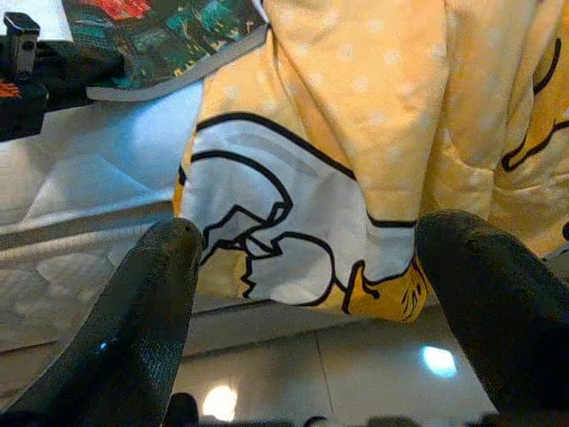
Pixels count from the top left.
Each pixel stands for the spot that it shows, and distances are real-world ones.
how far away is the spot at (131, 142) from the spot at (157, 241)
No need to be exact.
23 centimeters.
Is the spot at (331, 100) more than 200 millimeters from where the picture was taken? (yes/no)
Yes.
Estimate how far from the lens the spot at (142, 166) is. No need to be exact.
29 centimeters.
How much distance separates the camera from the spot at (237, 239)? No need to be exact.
32 centimeters.
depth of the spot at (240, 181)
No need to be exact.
28 centimeters.
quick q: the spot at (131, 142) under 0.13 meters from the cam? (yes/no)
No.
